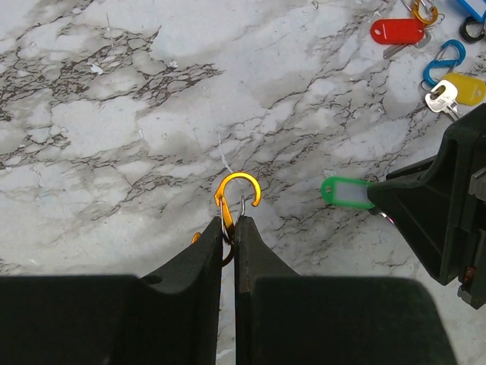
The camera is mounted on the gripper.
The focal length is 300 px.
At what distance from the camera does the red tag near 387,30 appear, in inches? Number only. 10.1
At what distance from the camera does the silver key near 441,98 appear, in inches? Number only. 10.0
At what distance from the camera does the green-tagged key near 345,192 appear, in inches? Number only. 9.3
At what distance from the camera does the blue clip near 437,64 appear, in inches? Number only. 10.1
